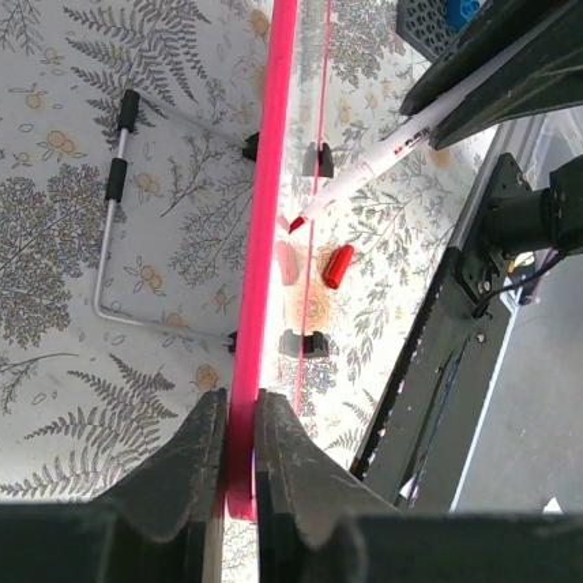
I need to move sideways to line up with the pen located at 395,146, and the move is 5.0 centimetres right.
The pen located at 395,146 lies ahead of the gripper tips, along the gripper axis, by 9.8 centimetres.
